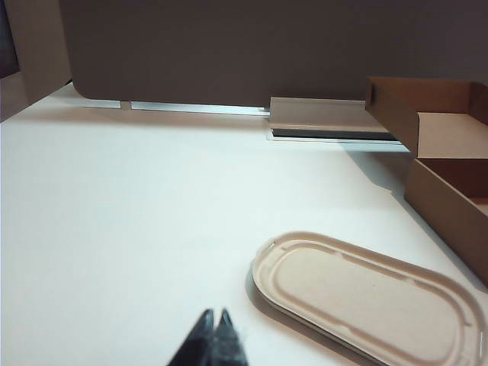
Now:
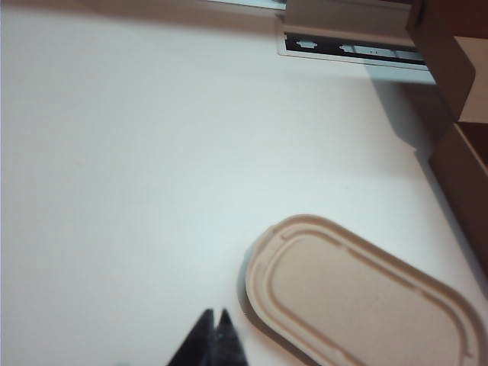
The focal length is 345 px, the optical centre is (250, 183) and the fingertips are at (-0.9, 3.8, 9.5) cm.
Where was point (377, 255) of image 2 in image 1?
[369, 256]
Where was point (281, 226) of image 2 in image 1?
[280, 239]
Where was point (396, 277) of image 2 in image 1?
[389, 272]
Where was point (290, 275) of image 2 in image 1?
[292, 274]
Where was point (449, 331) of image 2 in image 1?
[445, 307]
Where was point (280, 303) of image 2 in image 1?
[286, 293]
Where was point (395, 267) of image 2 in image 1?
[386, 264]
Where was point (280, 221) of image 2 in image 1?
[279, 235]
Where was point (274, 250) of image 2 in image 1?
[276, 257]
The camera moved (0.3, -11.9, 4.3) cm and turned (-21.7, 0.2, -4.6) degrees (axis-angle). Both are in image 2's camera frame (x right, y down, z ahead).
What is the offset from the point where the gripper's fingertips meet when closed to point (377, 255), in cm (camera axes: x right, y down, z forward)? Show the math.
In image 1: (369, 256)
Lens distortion: small
Corrected for the turn = (369, 256) rotated by (21.7, -0.2, 4.6) degrees = (365, 133)
Parallax in y = 133 - 255 = -122 px
Pixels from centre = 133 - 183 = -50 px
Depth = (focal length * move down - pixels from centre * move ahead) / parallax = (345 * (-11.9) - (-50) * 4.3) / (-122) = (-4105.5 - (-215)) / (-122) = -3890.5 / (-122) = 31.9 cm
Right of the camera = (x - centre x) * depth / focal length = (377 - 250) * 31.9 / 345 = 11.7 cm
Down from the camera = (y - centre y) * depth / focal length = (255 - 183) * 31.9 / 345 = 6.7 cm
Offset = (right, down, depth) - fingertips = (11.7, 6.7, 31.9) - (-0.9, 3.8, 9.5) = (12.6, 2.9, 22.4) cm
Between the fingers? no
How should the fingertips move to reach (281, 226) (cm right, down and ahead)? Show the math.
In image 1: (280, 239)
Lens distortion: small
Corrected for the turn = (280, 239) rotated by (21.7, -0.2, 4.6) degrees = (280, 109)
Parallax in y = 109 - 226 = -117 px
Pixels from centre = 109 - 183 = -74 px
Depth = (focal length * move down - pixels from centre * move ahead) / parallax = (345 * (-11.9) - (-74) * 4.3) / (-117) = (-4105.5 - (-318.2)) / (-117) = -3787.3 / (-117) = 32.4 cm
Right of the camera = (x - centre x) * depth / focal length = (281 - 250) * 32.4 / 345 = 2.9 cm
Down from the camera = (y - centre y) * depth / focal length = (226 - 183) * 32.4 / 345 = 4.0 cm
Offset = (right, down, depth) - fingertips = (2.9, 4.0, 32.4) - (-0.9, 3.8, 9.5) = (3.8, 0.2, 22.9) cm
Between the fingers? no
